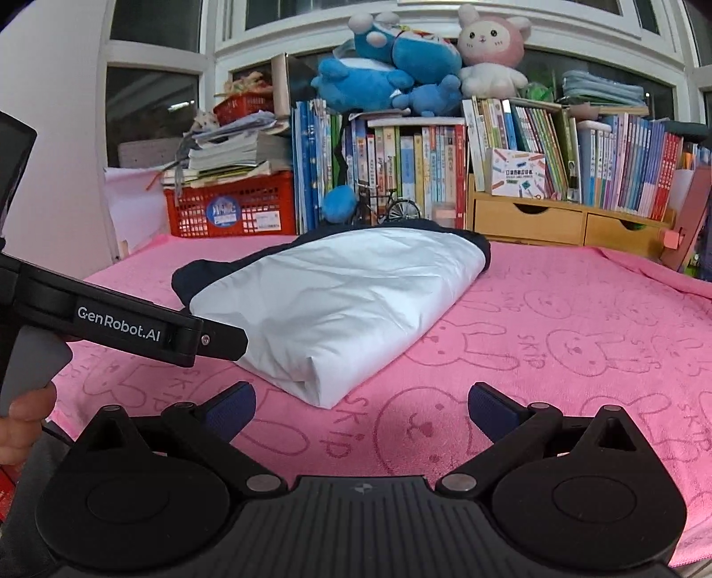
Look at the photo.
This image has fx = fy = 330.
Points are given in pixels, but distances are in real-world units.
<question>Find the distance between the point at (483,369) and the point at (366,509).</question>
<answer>About 0.207 metres.</answer>
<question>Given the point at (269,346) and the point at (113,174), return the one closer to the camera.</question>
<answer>The point at (269,346).</answer>
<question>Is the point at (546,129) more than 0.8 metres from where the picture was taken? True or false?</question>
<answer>False.</answer>
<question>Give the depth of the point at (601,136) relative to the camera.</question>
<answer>About 0.475 metres.</answer>
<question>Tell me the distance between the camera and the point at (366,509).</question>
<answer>About 0.050 metres.</answer>
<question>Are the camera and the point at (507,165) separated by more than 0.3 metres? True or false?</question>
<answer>True.</answer>
